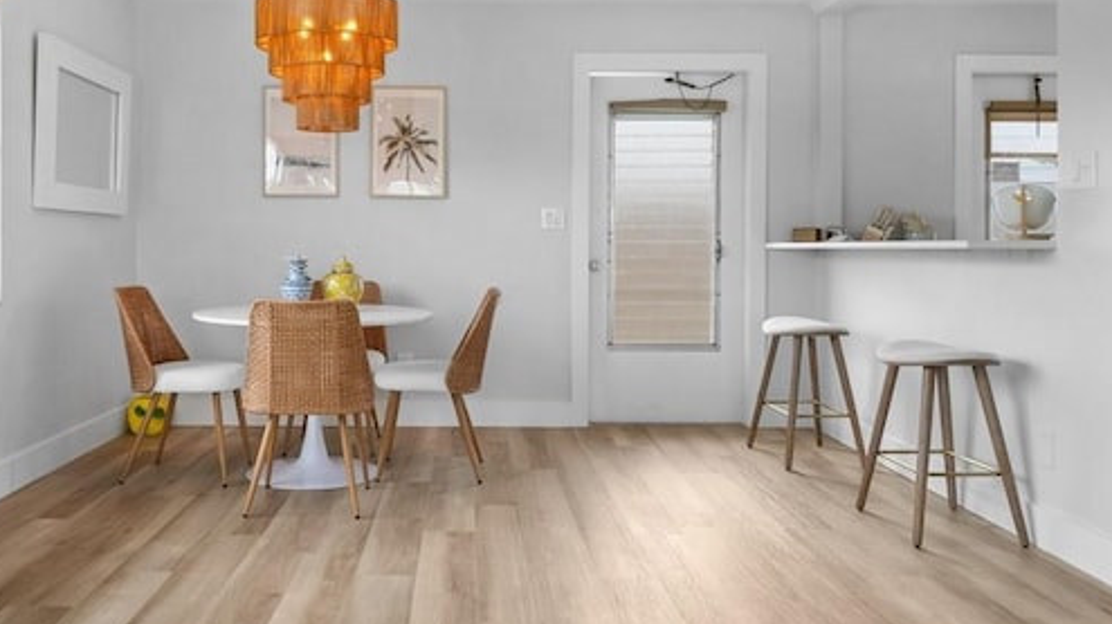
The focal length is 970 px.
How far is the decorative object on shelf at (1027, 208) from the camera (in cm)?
360.4
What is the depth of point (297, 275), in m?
4.199
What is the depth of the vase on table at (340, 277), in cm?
424.6
